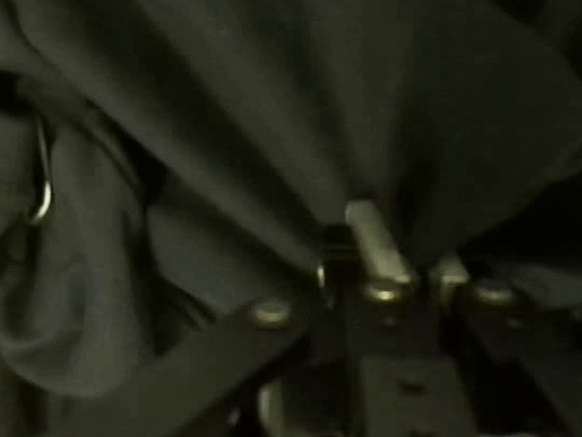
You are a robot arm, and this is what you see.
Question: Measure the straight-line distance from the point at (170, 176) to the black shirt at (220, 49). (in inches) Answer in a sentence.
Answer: The distance is about 1.8 inches.

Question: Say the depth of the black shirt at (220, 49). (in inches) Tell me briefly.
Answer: Approximately 7.7 inches.

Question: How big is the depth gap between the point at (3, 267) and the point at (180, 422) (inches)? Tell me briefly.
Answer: Roughly 5.3 inches farther from the camera.

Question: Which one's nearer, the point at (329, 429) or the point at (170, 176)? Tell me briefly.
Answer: The point at (329, 429), by the look of it.

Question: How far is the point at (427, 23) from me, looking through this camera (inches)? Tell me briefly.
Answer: Somewhere near 7.0 inches.

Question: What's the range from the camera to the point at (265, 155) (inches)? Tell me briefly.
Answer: Close to 8.0 inches.

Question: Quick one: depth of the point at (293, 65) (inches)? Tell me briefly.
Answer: Roughly 7.5 inches.

